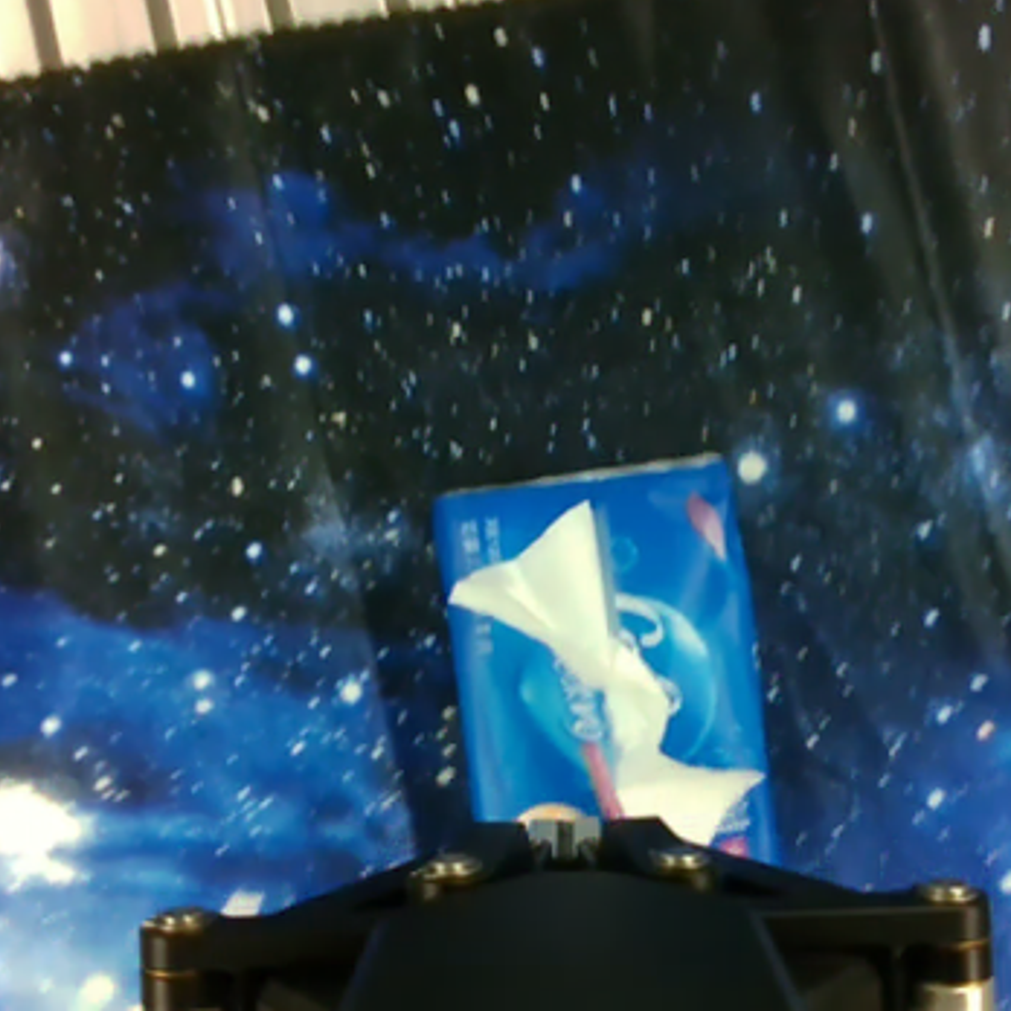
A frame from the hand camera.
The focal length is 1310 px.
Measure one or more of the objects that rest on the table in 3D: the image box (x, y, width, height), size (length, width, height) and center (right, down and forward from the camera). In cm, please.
- blue tissue pack: [436, 456, 343, 407]; [12.2, 9.2, 6.5]; [3.2, 5.1, 41.4] cm

